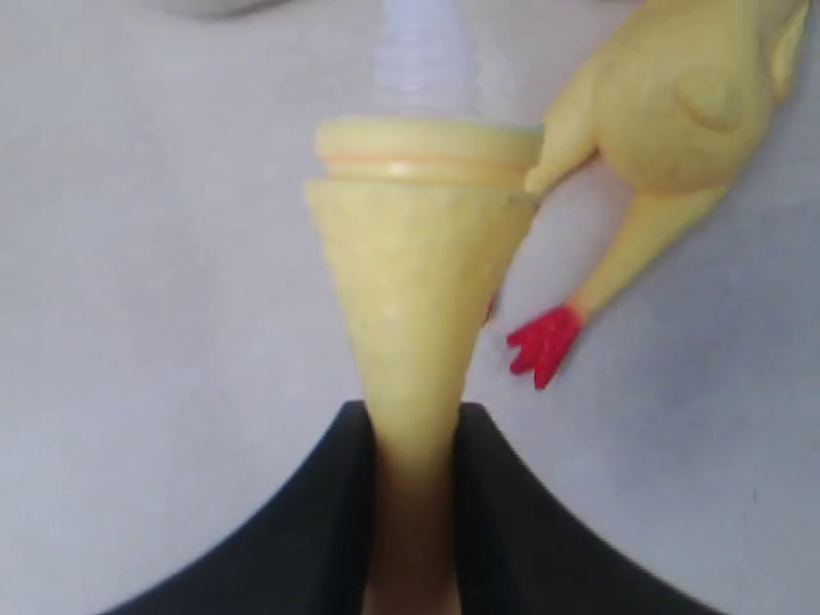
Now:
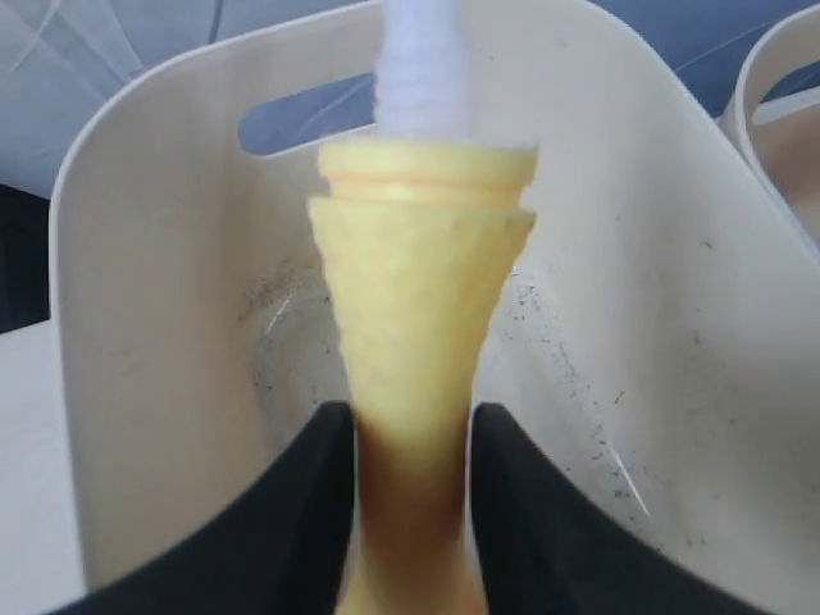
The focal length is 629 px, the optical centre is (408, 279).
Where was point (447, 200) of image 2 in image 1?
moved
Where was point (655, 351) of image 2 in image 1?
out of view
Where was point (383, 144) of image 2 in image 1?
moved
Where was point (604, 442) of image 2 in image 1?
out of view
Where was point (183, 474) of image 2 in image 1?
out of view
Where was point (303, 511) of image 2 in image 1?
on the gripper
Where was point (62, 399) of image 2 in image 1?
out of view
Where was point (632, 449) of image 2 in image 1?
out of view
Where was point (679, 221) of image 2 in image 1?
out of view
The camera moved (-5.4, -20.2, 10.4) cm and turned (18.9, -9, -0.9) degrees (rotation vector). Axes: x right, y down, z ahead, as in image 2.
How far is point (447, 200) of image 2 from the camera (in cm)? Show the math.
Same point in image 1: it moved, so can't triangulate
Depth ≈ 8.9 cm
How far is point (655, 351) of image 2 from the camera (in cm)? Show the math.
Same point in image 1: out of view, so can't triangulate
Depth ≈ 23.4 cm
